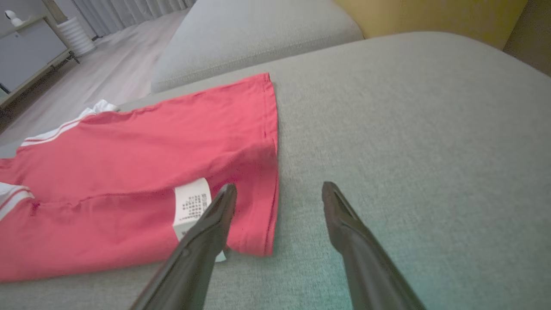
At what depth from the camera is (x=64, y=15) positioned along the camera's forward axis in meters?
2.325

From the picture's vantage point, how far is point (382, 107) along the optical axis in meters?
0.213

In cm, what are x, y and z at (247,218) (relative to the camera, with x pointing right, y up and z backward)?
(-2.0, -3.3, -15.2)

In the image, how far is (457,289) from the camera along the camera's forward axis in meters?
0.117

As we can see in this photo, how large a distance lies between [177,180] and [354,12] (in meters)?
0.621

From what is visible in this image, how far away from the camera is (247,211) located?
15.5 cm

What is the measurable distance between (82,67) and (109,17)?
1392 mm

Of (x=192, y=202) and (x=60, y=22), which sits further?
(x=60, y=22)

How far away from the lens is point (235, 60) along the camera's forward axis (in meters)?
0.483

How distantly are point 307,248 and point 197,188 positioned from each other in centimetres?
8.9

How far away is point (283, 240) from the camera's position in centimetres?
14.9

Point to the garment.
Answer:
(151, 142)

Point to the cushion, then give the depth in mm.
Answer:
[409,129], 189 mm

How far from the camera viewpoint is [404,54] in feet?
0.918

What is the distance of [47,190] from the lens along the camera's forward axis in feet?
0.724

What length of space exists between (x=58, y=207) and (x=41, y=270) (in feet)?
0.195

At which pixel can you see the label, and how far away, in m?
(189, 205), 0.148 m

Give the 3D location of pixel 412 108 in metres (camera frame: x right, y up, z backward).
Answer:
(0.134, 0.063, -0.205)

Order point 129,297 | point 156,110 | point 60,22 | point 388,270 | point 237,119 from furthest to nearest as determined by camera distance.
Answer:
1. point 60,22
2. point 156,110
3. point 237,119
4. point 129,297
5. point 388,270

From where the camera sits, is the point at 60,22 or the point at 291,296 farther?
the point at 60,22
